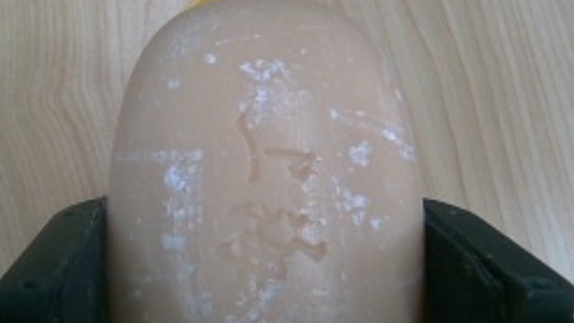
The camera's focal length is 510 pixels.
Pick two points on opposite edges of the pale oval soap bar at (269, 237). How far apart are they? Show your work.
Physical span ≈ 5.1 cm
Edges: (110, 237), (421, 237)
Span in pixels = 421 − 110 = 311 px
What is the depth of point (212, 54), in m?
0.081
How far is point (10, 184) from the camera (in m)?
0.184
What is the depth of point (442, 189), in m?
0.212
